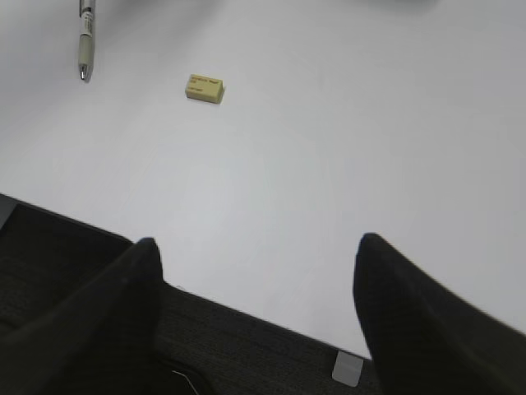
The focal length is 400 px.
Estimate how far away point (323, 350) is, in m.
0.915
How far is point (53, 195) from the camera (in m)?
0.346
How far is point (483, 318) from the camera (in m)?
0.077
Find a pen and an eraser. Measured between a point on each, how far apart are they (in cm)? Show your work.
Pen: pixel (86, 45), depth ≈ 40.7 cm
Eraser: pixel (201, 88), depth ≈ 38.1 cm
Gap in the image plane ≈ 12.8 cm
Depth gap = 40.7 - 38.1 = 2.6 cm
Straight-line distance = sqrt(gap in the image plane^2 + depth gap^2) = sqrt(12.8^2 + 2.6^2) = 13.1 cm
